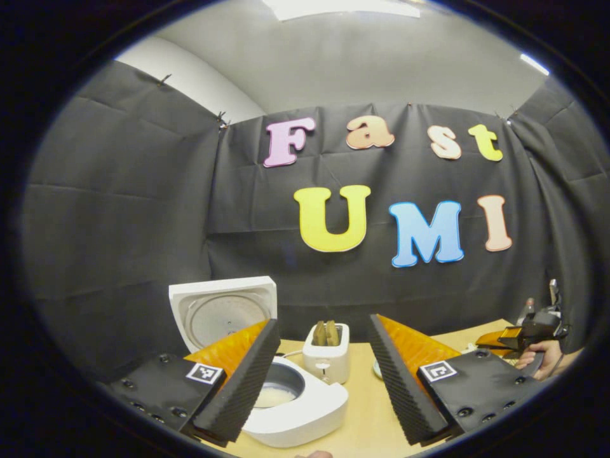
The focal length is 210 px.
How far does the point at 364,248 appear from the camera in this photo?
87.2cm

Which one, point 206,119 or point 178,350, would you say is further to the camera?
point 206,119

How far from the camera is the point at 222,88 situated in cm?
162.9

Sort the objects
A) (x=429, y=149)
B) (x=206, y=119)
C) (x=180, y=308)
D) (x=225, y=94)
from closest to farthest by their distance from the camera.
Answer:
(x=180, y=308)
(x=429, y=149)
(x=206, y=119)
(x=225, y=94)

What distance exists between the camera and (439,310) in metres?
0.732

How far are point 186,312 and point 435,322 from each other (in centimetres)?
100.6

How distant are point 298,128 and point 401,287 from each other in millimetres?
1118

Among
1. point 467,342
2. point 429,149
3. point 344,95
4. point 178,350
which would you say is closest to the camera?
point 467,342

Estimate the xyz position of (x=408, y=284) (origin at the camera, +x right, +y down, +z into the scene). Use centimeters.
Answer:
(46.6, 28.3, 79.8)

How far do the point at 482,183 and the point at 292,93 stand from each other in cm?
250.9

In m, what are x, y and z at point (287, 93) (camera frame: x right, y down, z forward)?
(-0.275, -2.038, 2.134)

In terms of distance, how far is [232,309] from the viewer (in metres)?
0.432

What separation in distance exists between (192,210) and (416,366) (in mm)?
1166

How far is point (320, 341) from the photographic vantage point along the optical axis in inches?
21.94

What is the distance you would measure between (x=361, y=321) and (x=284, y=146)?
1122 mm

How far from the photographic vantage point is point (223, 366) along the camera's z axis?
0.078 m

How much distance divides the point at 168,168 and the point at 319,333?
1.088 metres

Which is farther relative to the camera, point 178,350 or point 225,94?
point 225,94

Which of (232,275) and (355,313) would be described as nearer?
(355,313)

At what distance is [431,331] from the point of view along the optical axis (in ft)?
2.389

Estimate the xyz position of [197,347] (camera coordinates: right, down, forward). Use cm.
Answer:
(-27.1, 32.6, 36.7)

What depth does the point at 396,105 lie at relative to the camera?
3.007ft

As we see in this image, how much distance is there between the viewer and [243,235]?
40.59 inches
